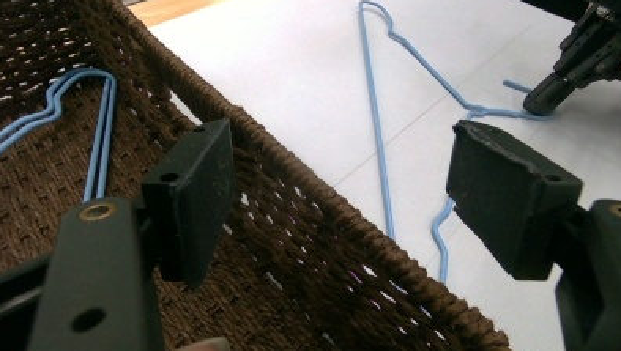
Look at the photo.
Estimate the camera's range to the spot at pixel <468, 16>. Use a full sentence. Looking through the camera, the spot at pixel <468, 16> is about 0.46 m away.
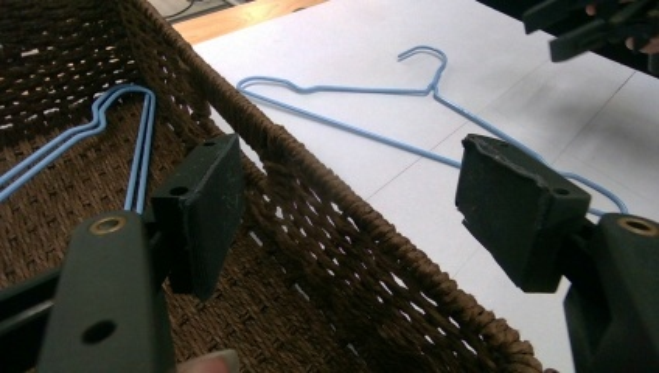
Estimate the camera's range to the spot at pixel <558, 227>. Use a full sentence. Looking through the camera, the spot at pixel <558, 227> is about 0.08 m away.
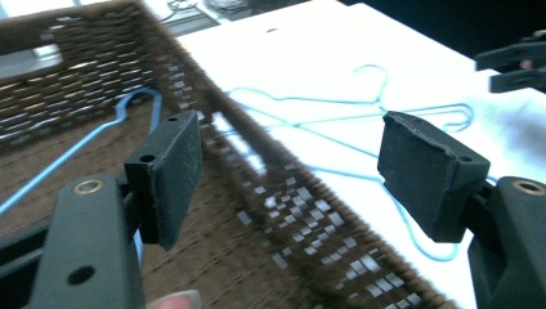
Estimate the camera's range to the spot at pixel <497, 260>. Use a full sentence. Looking through the camera, the spot at pixel <497, 260> is about 0.07 m away.
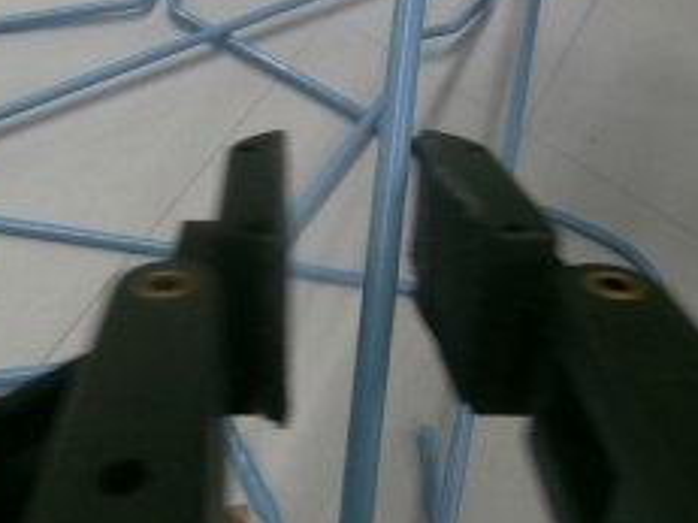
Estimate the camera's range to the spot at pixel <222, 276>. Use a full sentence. Looking through the camera, the spot at pixel <222, 276> is about 0.08 m away.
